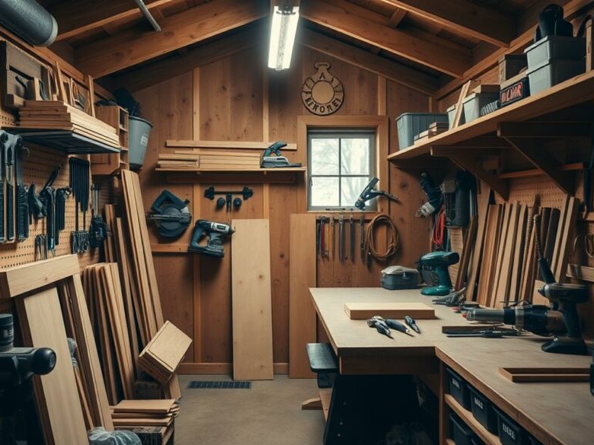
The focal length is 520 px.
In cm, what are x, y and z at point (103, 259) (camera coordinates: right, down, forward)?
(-157, 30, 417)

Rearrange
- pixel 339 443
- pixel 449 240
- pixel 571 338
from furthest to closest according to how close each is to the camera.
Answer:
pixel 449 240
pixel 339 443
pixel 571 338

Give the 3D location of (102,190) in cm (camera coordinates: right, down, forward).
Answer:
(-161, -26, 425)

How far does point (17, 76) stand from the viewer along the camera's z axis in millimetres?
2796

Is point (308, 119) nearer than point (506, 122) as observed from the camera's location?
No

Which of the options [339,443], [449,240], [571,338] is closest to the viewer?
[571,338]

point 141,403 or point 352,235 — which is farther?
point 352,235

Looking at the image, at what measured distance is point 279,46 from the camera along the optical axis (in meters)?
3.93

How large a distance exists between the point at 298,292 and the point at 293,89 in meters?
1.93

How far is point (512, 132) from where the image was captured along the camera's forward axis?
9.15 feet

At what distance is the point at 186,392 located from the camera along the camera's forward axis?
4.49m

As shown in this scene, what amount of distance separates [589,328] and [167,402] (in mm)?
2585

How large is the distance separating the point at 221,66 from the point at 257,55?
355 millimetres

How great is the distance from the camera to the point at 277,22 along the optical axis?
137 inches

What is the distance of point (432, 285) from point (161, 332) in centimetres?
226

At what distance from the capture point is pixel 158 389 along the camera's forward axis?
378 centimetres

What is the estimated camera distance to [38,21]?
8.65ft

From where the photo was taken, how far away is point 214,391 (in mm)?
4534

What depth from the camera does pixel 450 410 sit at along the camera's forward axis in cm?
252

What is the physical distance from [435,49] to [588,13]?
1.68m

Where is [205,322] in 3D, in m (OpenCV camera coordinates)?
(-0.87, 0.96, 4.96)

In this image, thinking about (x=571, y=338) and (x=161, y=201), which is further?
(x=161, y=201)

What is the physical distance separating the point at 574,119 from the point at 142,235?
3.34 m
